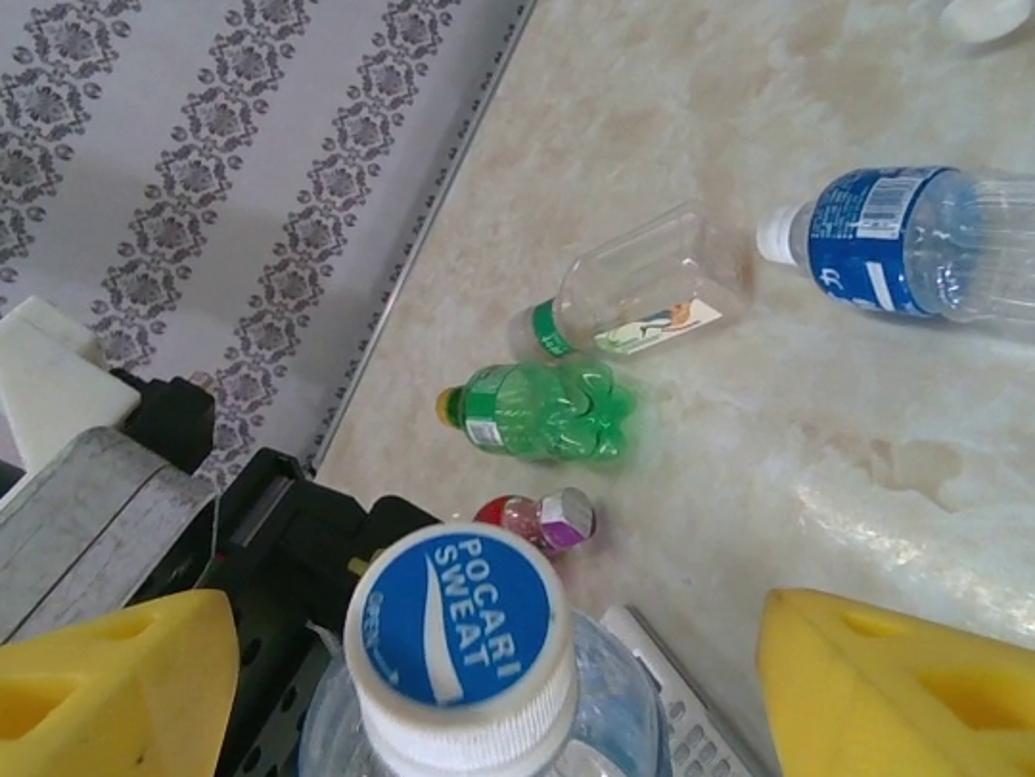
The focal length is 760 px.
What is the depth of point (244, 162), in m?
0.74
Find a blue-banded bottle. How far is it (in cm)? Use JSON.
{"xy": [953, 238], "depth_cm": 29.5}
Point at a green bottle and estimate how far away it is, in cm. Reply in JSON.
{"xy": [543, 413], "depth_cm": 45.4}
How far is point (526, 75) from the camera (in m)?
0.71
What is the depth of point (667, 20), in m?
0.57
